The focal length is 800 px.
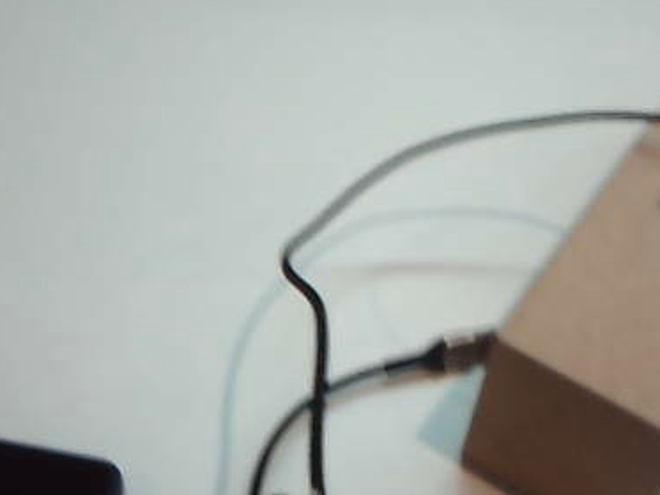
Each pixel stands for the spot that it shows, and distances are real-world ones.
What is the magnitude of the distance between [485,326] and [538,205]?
0.313 ft

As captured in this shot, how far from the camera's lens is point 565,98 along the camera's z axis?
19.73 inches

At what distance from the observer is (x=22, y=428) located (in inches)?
12.09

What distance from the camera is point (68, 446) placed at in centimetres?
30.2

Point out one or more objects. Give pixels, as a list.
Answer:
- cable (319, 384)

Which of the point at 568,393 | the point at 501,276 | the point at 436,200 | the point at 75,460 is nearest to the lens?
the point at 568,393

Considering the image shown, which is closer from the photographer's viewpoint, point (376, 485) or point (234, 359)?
point (376, 485)

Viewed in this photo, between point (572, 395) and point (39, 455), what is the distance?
0.18 m

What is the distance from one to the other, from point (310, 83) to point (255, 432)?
252 mm

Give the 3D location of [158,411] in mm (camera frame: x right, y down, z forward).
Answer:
(-65, 62, 315)

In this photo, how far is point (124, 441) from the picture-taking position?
30.5 cm

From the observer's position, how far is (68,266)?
0.37 meters

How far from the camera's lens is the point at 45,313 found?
0.35 meters

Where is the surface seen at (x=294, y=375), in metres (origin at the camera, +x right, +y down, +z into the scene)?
(-0.014, 0.052, 0.330)

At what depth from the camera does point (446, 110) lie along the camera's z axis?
48.4cm

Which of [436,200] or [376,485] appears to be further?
[436,200]

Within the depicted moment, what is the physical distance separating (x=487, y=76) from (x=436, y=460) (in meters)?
0.29

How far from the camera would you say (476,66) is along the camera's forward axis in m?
0.53
